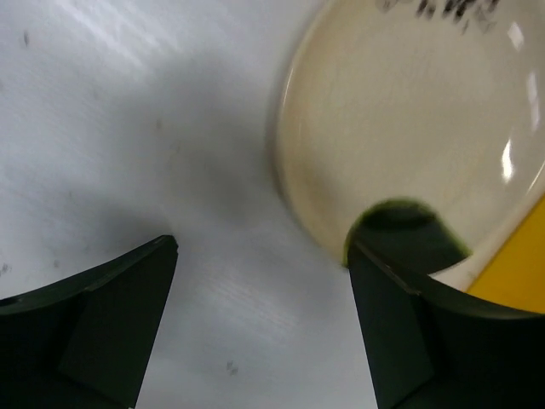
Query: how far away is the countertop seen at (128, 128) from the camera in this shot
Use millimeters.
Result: 131 mm
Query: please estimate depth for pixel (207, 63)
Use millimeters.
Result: 132 mm
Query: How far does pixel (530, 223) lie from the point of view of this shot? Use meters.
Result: 0.200 m
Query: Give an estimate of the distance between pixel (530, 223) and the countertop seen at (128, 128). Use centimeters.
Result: 22.8 cm
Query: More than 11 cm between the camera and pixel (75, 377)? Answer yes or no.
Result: No
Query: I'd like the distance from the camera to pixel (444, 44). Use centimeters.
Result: 15.9 cm
